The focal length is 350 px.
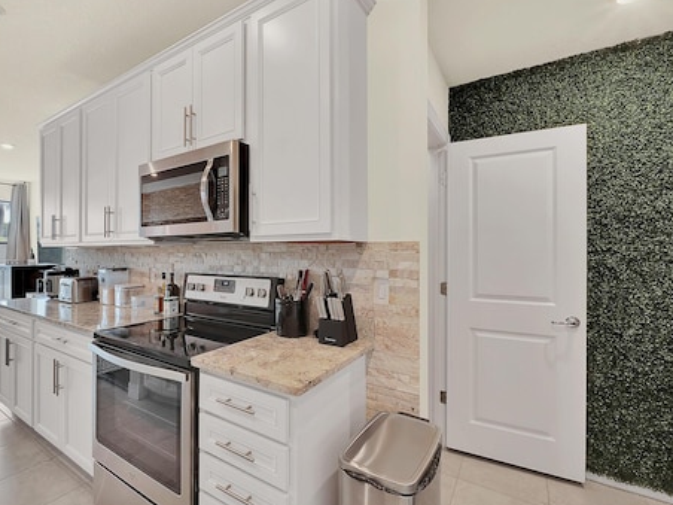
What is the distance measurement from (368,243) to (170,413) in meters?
1.16

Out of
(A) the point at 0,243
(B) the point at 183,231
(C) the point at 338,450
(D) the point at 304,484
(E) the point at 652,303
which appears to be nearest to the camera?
(D) the point at 304,484

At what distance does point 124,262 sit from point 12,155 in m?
3.66

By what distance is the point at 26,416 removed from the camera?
7.14 feet

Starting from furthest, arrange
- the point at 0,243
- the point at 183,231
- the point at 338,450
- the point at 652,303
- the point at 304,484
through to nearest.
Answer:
the point at 0,243 → the point at 652,303 → the point at 183,231 → the point at 338,450 → the point at 304,484

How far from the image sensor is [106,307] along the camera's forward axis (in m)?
2.41

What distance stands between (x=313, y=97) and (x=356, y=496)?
1518 millimetres

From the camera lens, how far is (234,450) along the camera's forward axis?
48.2 inches

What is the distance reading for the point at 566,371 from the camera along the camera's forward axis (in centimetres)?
225

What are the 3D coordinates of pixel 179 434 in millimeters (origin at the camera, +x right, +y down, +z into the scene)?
(-642, 733, 1346)

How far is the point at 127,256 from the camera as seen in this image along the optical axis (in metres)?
2.86

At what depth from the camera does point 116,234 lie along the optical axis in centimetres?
232

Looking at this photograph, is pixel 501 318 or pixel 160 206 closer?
pixel 160 206

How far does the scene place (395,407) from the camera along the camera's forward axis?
5.42 feet

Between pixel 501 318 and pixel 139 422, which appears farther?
pixel 501 318

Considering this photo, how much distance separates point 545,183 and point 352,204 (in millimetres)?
1395

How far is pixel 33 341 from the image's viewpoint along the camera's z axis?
210 cm

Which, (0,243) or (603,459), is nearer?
(603,459)

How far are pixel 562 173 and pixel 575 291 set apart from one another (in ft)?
2.27

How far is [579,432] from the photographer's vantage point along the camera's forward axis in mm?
2237

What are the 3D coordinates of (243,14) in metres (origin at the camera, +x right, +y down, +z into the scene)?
(-0.47, -1.17, 1.68)

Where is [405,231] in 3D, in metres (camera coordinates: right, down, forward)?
(0.30, -0.09, 1.65)

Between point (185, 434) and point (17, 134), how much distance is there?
4.60 metres
